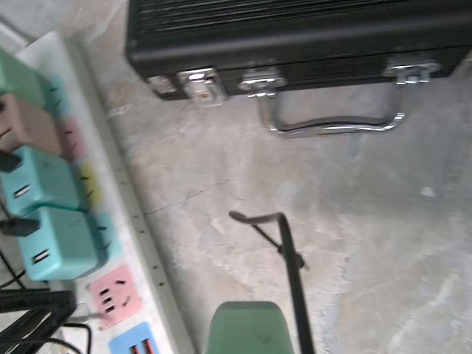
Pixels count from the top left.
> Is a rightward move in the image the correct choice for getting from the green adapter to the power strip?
no
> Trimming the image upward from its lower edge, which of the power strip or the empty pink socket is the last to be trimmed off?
the power strip
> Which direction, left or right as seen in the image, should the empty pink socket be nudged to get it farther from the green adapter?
left
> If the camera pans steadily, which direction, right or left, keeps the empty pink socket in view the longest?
left
